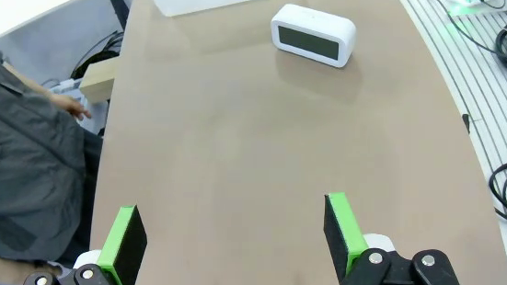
Q1. What is the real-world size of the clock at its longest? (in metres) Just the number.
A1. 0.142

